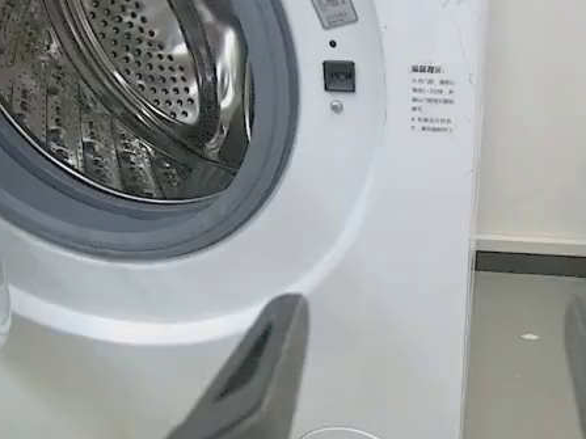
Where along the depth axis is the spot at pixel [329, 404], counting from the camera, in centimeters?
59.9 centimeters
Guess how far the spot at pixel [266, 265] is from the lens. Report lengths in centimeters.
56.3 centimeters
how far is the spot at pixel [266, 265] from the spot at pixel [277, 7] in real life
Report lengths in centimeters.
20.9 centimeters
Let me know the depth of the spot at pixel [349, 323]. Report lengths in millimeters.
546 millimeters
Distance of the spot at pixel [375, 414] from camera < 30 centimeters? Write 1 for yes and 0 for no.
0
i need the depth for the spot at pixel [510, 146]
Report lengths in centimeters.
94.8 centimeters
